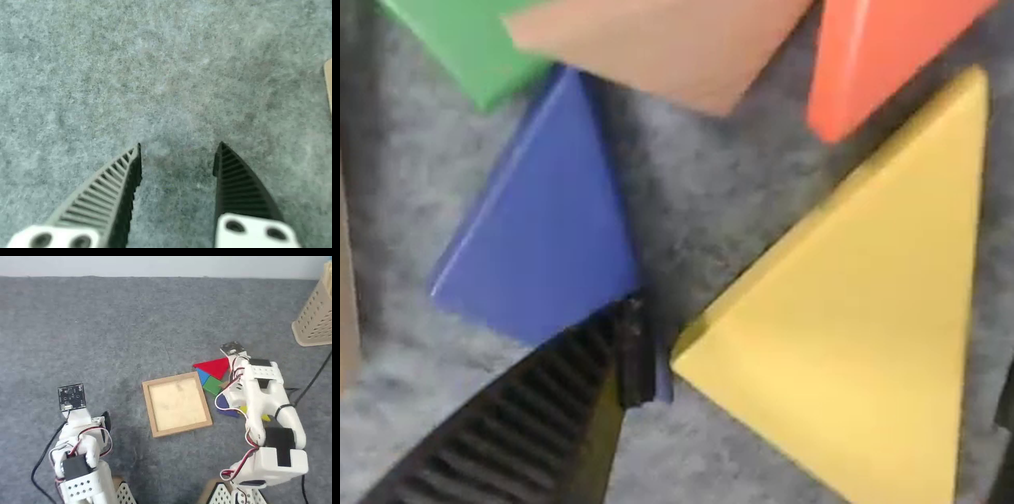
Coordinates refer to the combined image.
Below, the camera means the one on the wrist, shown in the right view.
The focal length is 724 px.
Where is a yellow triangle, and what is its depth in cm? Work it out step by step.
Location: (883, 295)
Opposite edges: (720, 296), (969, 318)
Size in the image = sqrt((969 - 720)^2 + (318 - 296)^2) = 250 px
True size: about 4.1 cm
Depth = focal length * true size / size in the image = 724 * 4.1 / 250 = 11.9 cm
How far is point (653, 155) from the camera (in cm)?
11.6
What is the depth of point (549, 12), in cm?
8.9
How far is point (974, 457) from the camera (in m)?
0.143
